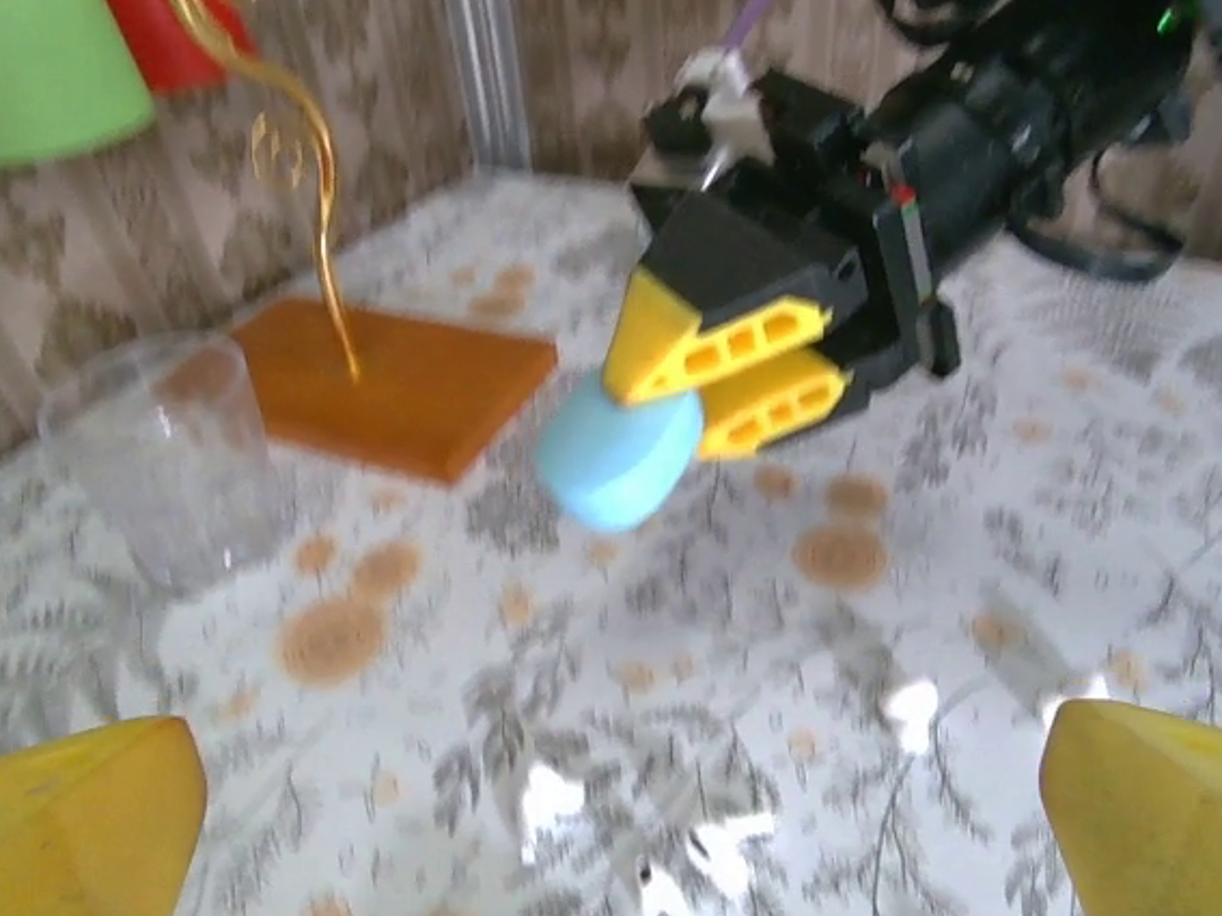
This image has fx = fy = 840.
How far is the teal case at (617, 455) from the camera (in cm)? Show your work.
Actual span: about 4.5 cm
Edge pixels: (540, 438), (683, 470)
Span in pixels = sqrt((683 - 540)^2 + (470 - 438)^2) = 147 px
Distance from the camera = focal length * actual span / span in pixels = 840 * 4.5 / 147 = 25.7 cm
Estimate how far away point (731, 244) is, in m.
0.24
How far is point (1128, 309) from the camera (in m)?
0.50
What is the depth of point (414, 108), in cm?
72.6
